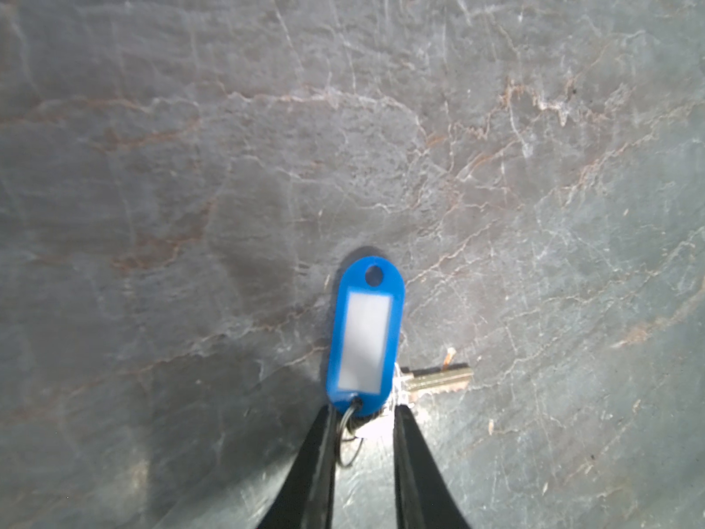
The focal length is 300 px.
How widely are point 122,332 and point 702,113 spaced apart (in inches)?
11.39

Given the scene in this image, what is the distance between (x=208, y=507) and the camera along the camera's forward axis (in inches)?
3.53

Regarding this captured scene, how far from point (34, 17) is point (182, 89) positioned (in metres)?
0.029

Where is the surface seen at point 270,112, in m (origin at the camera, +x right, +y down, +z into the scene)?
(-0.023, -0.040, 0.083)

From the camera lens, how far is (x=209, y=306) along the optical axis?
0.083 metres

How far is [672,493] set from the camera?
192 mm

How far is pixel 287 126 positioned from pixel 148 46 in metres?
0.036

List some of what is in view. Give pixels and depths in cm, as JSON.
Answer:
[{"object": "silver key", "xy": [437, 380], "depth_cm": 11.3}, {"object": "blue tag", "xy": [366, 338], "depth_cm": 9.5}]

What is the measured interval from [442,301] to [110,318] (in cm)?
10.0

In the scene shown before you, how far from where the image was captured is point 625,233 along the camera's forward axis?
14.6cm

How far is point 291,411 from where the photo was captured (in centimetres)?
9.5

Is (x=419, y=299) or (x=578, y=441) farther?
(x=578, y=441)

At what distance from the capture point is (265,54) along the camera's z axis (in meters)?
0.081

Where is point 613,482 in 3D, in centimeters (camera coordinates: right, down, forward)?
(14.8, 11.5, 16.5)

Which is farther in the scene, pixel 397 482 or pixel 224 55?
pixel 397 482

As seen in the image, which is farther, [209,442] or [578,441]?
[578,441]

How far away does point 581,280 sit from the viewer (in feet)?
0.452

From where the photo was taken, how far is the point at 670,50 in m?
0.144
